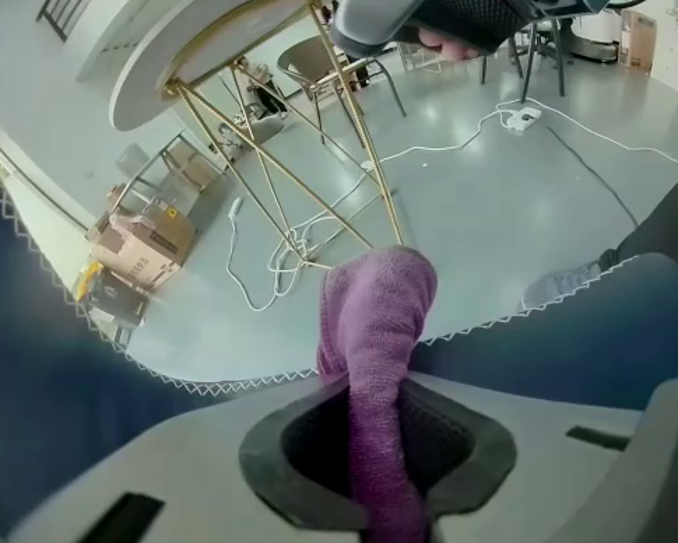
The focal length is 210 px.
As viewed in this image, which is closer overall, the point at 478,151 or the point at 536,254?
the point at 536,254

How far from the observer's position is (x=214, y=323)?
0.947 metres

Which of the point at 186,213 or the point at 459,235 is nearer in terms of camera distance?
the point at 459,235

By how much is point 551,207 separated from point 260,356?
1.090 m

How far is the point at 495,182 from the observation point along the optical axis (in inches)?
23.03

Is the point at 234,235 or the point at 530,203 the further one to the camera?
the point at 234,235

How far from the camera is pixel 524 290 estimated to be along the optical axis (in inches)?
16.05

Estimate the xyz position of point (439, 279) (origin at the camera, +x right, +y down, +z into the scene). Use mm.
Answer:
(276, 22, 541)

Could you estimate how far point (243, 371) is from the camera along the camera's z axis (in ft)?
2.370

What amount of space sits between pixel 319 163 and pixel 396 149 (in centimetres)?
50.7

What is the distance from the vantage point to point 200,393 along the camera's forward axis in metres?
0.159

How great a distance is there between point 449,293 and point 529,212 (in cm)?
37.7

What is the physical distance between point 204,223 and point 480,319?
6.910 ft

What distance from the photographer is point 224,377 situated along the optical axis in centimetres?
75.6

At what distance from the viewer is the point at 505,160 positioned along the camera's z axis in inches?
23.87

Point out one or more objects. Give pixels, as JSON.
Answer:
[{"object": "cloth", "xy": [380, 321]}]

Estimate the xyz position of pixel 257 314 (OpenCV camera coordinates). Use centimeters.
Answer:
(-32.5, 16.9, 82.6)

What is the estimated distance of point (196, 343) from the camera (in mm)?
957
